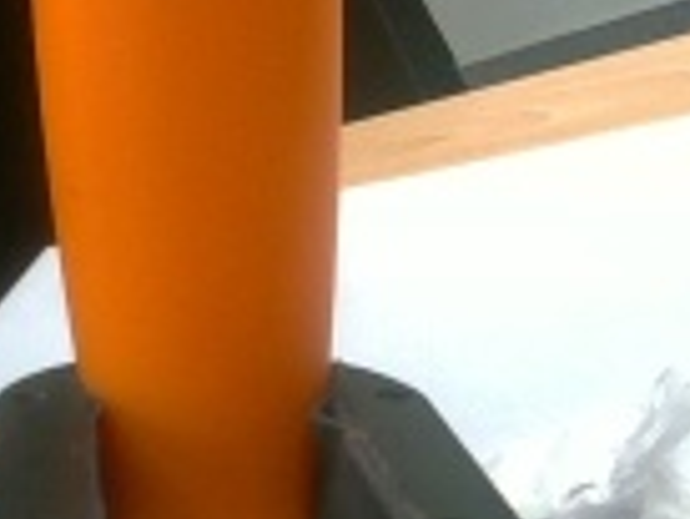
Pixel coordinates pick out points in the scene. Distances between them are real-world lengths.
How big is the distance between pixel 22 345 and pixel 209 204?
0.502 metres

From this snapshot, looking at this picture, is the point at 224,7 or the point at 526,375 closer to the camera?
the point at 224,7

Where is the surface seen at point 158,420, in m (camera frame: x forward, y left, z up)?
(0.091, 0.016, -0.014)

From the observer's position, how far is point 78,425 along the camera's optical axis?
0.296 feet

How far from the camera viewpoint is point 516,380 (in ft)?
1.125

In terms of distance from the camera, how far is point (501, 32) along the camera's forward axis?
192.3cm

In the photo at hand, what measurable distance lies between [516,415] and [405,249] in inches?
4.77

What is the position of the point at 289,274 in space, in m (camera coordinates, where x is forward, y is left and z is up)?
(0.092, 0.005, -0.001)

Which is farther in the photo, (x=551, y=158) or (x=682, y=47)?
(x=682, y=47)

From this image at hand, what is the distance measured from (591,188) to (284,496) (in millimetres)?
326

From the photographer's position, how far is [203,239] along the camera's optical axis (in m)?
0.088

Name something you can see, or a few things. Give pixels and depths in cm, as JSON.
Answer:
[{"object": "brush", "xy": [183, 173], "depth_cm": 8.7}]

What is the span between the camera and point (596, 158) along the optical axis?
1.389ft

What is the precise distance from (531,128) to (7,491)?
0.441 metres

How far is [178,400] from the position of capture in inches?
3.57

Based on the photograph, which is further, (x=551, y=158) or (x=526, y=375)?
(x=551, y=158)

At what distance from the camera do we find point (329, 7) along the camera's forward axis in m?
0.091

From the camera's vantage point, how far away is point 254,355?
9.2 centimetres
